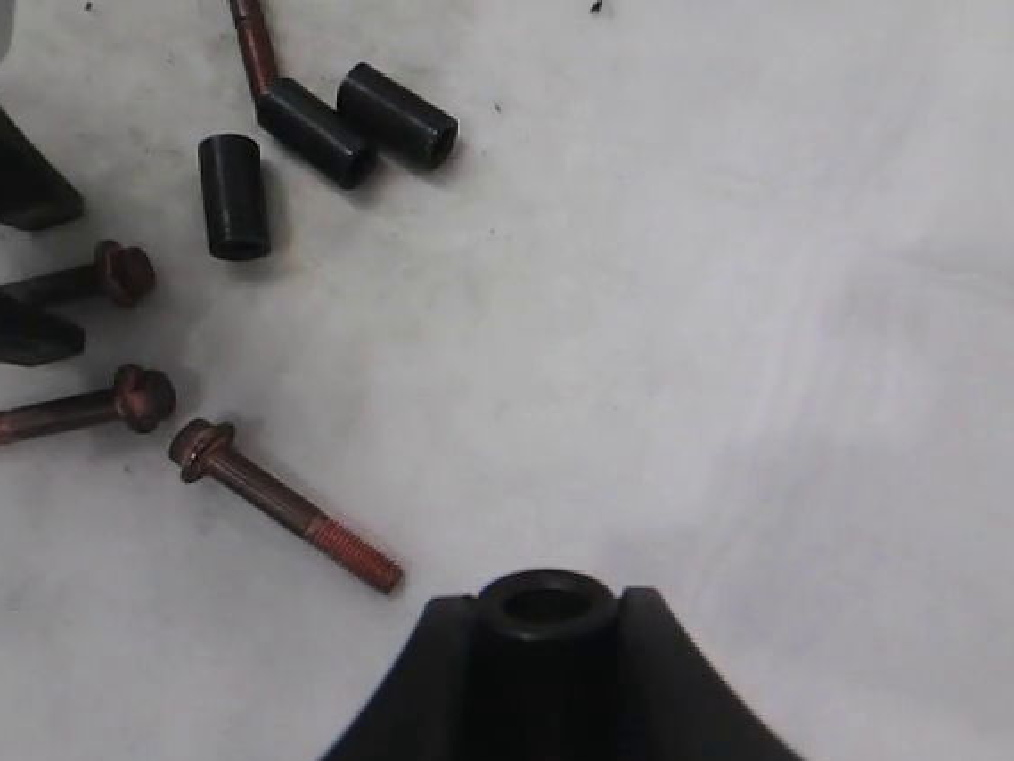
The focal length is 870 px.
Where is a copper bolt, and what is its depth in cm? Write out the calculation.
Position in the image: (204, 450)
Edges: (178, 437), (366, 542)
Apparent span = √((366 - 178)² + (542 - 437)²) = 215 px
True span ≈ 6.1 cm
Depth = focal length × true span / apparent span = 870 × 6.1 / 215 = 24.7 cm
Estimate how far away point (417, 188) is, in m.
0.268
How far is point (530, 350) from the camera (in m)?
0.262
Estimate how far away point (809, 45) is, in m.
0.268
